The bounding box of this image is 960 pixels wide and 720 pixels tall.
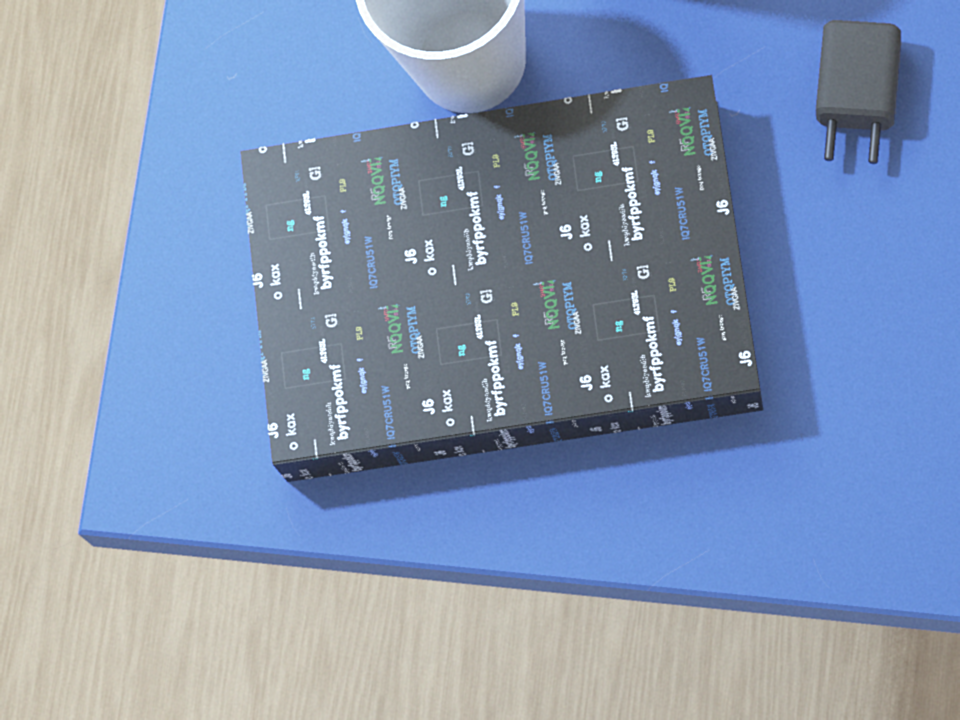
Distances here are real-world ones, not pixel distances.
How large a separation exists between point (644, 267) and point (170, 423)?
0.723 feet

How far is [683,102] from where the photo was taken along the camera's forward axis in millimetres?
1322

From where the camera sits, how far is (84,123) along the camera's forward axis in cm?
226.7

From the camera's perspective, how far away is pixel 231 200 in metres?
1.37

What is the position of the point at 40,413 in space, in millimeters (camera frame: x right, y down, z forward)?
(-315, 38, 2210)

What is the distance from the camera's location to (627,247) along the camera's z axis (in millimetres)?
1307

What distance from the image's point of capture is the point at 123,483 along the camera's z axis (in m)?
1.34

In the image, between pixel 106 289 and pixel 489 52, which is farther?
pixel 106 289

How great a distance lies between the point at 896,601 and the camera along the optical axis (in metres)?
1.28

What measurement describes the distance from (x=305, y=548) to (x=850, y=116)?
0.982 ft

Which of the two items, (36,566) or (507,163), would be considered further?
(36,566)

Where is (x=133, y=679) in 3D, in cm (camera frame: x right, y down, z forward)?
(-24.2, 22.3, 214.7)

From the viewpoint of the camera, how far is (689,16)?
136.7 centimetres

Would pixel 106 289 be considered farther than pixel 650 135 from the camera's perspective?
Yes

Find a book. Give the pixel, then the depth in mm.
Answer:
(498,280), 1311 mm

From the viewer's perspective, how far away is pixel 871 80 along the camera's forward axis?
4.344 ft

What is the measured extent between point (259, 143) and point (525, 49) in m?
0.13

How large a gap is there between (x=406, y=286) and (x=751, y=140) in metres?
0.17
